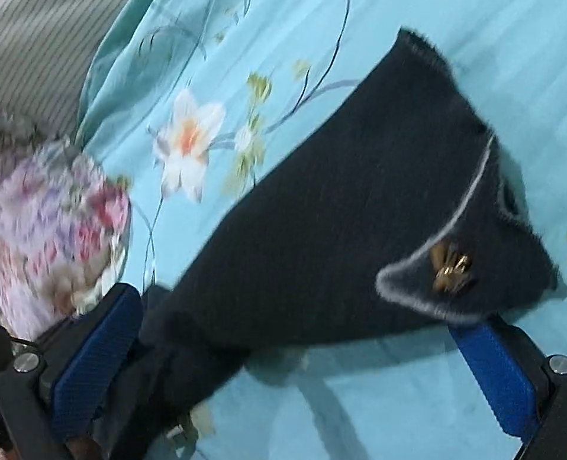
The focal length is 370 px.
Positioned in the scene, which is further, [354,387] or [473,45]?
[354,387]

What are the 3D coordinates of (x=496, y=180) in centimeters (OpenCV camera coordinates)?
(5.9, -1.2, 8.8)

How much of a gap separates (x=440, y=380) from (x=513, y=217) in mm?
61

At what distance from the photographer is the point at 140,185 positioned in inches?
14.32

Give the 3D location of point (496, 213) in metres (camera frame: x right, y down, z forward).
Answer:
(0.057, -0.003, 0.086)

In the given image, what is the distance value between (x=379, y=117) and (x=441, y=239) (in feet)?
0.166

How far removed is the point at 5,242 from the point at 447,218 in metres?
0.549

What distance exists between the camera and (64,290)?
421mm

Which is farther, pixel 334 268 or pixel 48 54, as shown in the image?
pixel 48 54

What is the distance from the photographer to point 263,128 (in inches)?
8.59

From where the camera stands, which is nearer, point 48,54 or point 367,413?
point 367,413

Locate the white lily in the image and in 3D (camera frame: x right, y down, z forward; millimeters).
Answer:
(185, 146), at (-86, -72, 305)

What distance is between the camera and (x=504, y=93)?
10.4cm

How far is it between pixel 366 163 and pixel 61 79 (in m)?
0.420

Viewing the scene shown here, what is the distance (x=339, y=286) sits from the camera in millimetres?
113

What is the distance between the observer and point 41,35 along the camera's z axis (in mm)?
311

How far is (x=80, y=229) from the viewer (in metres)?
0.391

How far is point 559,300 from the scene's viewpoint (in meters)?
0.083
